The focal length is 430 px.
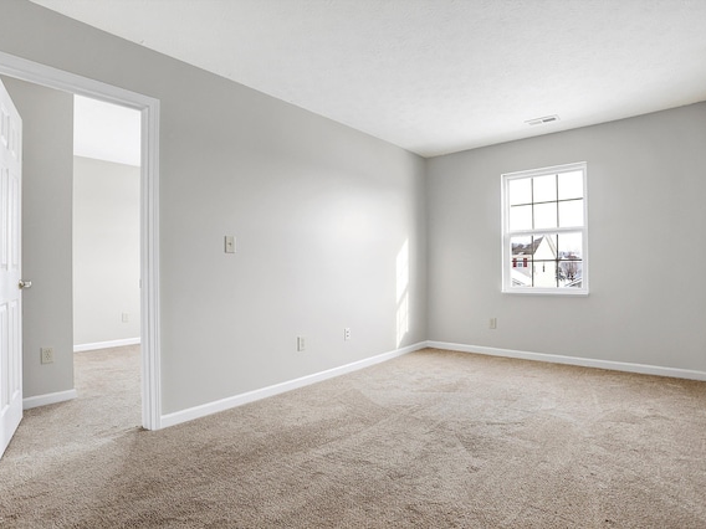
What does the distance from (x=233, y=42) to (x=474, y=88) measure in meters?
1.90

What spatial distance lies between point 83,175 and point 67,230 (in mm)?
2789

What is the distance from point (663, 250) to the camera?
156 inches

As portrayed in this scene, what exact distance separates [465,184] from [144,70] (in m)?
3.73

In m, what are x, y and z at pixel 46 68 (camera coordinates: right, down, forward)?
(-1.67, -1.07, 2.38)

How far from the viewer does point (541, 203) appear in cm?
485

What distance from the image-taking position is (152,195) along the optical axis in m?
2.81

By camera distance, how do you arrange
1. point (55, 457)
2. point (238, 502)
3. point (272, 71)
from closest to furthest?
point (238, 502) < point (55, 457) < point (272, 71)

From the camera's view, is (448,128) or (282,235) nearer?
(282,235)

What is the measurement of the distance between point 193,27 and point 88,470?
2.55 meters

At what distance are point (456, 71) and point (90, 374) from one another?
14.6 feet

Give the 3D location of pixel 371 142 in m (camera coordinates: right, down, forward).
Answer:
(0.20, -1.36, 4.77)

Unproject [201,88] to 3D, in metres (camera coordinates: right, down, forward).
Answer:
(-1.09, -1.27, 3.13)

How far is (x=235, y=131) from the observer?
3.34 metres

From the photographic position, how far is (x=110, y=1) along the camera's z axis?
235 centimetres

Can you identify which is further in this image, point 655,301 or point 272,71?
point 655,301

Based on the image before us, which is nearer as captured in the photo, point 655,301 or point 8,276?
point 8,276

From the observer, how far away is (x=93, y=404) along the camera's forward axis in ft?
11.1

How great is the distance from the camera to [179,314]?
2957mm

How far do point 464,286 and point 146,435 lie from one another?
3813 mm

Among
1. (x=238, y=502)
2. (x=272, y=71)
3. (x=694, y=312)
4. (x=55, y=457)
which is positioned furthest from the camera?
(x=694, y=312)

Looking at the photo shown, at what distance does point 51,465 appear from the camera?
232cm

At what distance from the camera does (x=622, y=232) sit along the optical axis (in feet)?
13.8
